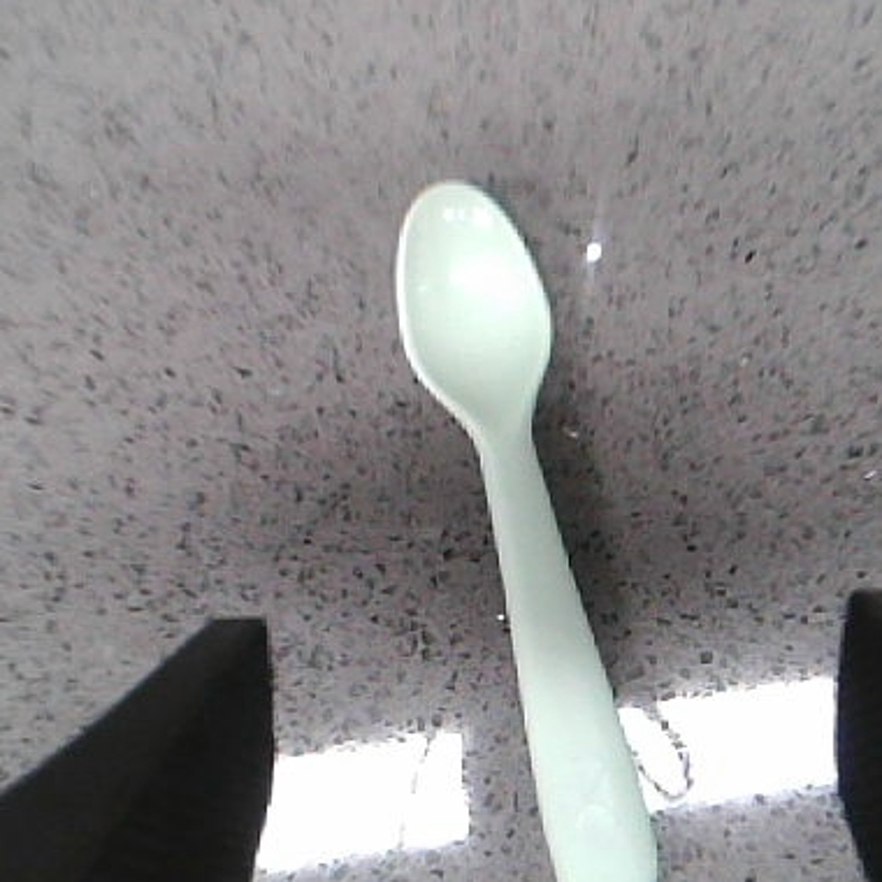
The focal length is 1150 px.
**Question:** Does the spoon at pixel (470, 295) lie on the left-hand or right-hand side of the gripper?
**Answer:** Left, no doubt.

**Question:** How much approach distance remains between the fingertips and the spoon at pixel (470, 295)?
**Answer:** Approx. 14.3 centimeters.

